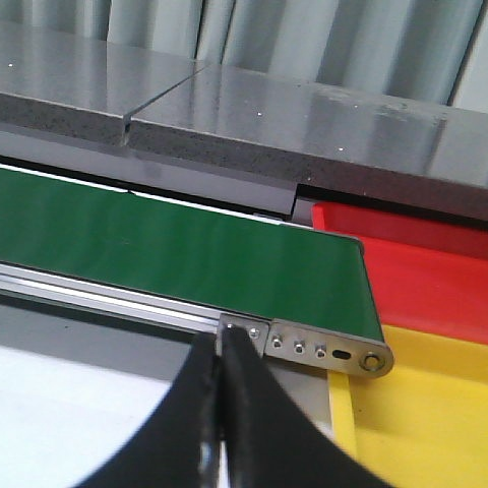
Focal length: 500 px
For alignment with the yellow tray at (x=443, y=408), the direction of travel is right.
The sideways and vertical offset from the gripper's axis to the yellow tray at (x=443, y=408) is 164 mm right and 182 mm down.
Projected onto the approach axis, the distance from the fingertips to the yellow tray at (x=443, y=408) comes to 208 mm.
